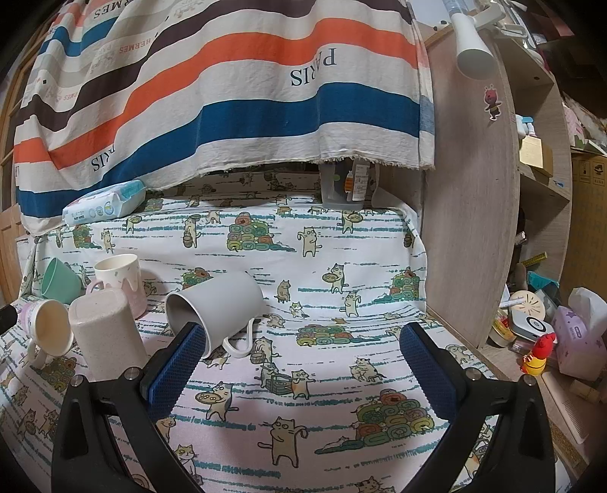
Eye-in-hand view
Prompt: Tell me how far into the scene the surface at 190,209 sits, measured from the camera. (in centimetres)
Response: The camera is 38.8 centimetres from the surface at 190,209.

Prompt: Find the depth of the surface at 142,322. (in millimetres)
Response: Depth: 291 millimetres.

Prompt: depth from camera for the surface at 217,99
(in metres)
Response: Around 0.279 metres.

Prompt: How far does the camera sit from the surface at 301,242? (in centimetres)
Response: Looks like 38.4 centimetres.

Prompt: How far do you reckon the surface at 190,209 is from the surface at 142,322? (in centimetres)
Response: roughly 21.7 centimetres

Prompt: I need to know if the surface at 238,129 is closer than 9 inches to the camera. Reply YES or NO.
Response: NO

